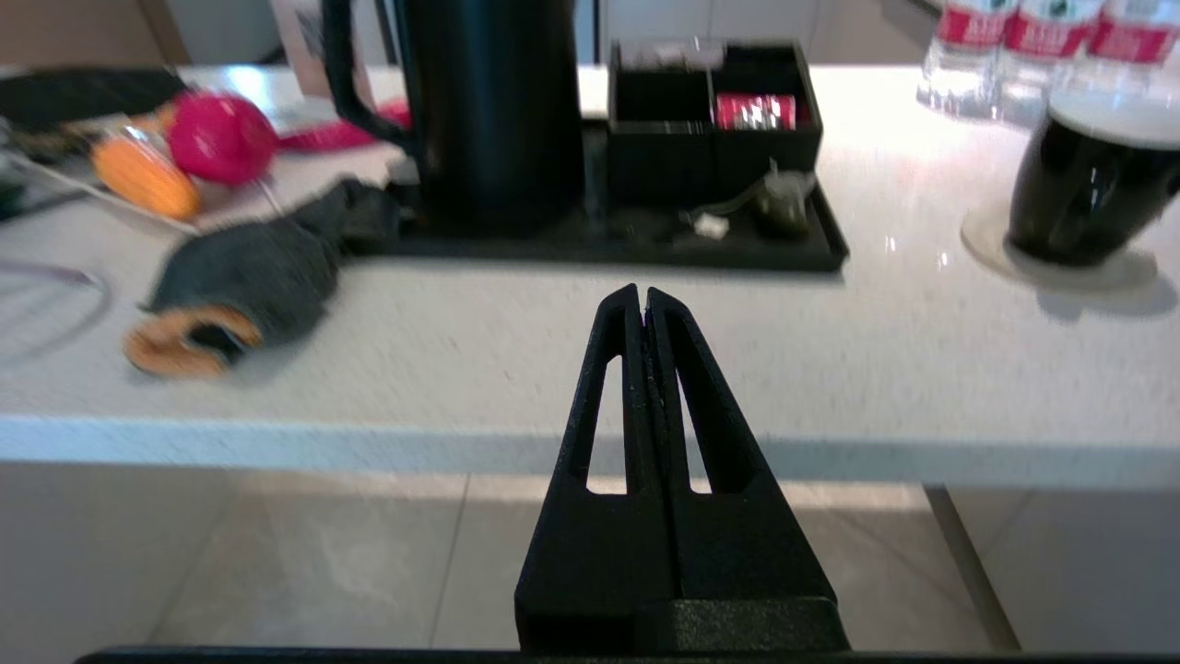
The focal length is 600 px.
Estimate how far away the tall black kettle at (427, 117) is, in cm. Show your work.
Real size ≈ 18.0 cm
Edges: (341, 117), (580, 117)
Size in the image = 580 - 341 = 239 px
Distance from the camera = focal length * real size / size in the image = 600 * 18.0 / 239 = 45.2 cm
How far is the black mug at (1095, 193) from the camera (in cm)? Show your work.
Real size ≈ 11.4 cm
Edges: (1084, 266), (1111, 92)
Size in the image = sqrt((1111 - 1084)^2 + (266 - 92)^2) = 176 px
Distance from the camera = focal length * real size / size in the image = 600 * 11.4 / 176 = 38.9 cm
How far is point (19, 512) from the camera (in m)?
0.809
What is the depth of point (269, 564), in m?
1.158
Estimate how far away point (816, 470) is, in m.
0.318
